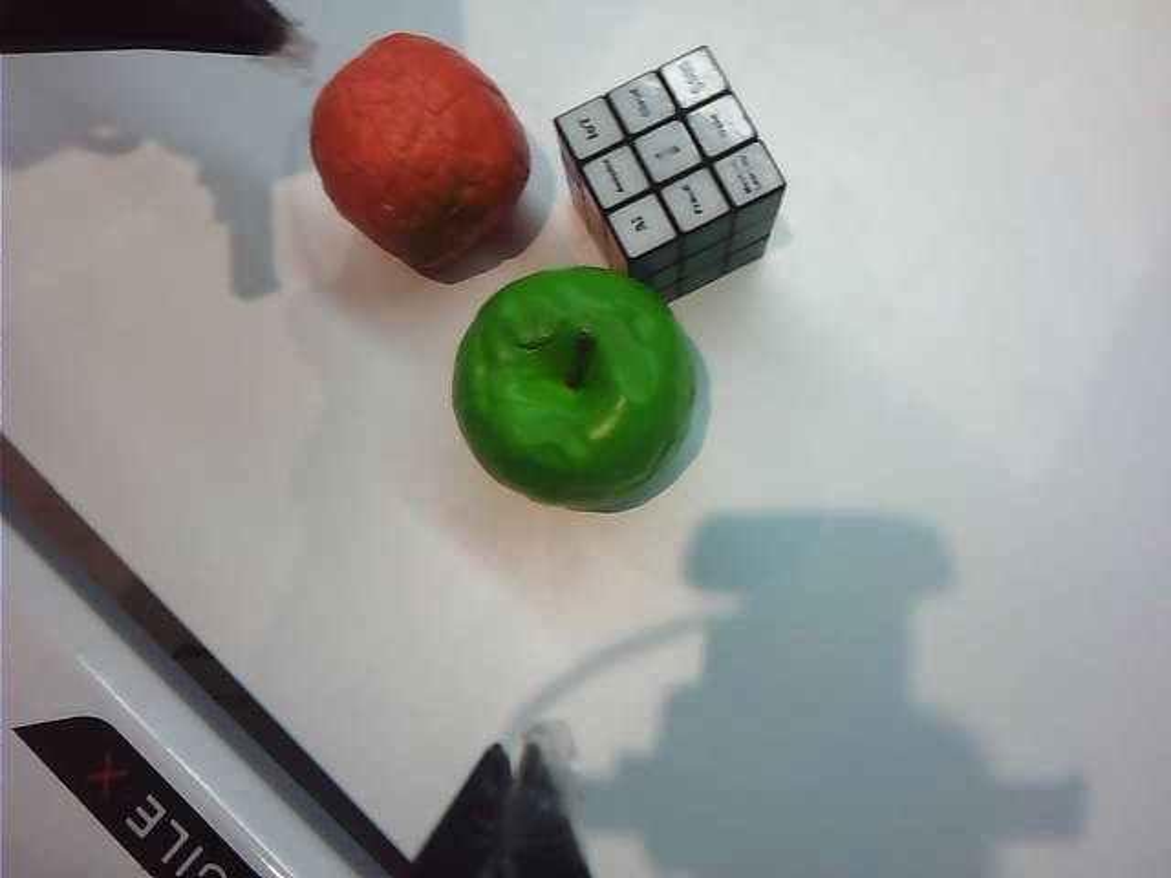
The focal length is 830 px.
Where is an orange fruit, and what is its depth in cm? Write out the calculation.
Pixel: (421, 147)
Edge pixels: (347, 219), (487, 79)
Size in pixels = √((487 - 347)² + (219 - 79)²) = 198 px
Actual size ≈ 6.6 cm
Distance = focal length · actual size / size in pixels = 830 · 6.6 / 198 = 27.7 cm
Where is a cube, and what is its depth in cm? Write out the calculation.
Pixel: (676, 171)
Edge pixels: (623, 84), (722, 274)
Size in pixels = √((722 - 623)² + (274 - 84)²) = 214 px
Actual size ≈ 7.6 cm
Distance = focal length · actual size / size in pixels = 830 · 7.6 / 214 = 29.5 cm
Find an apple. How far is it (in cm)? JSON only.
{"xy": [577, 390], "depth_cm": 25.4}
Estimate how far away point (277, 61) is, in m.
0.35
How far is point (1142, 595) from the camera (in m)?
0.30
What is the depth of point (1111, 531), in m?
0.30
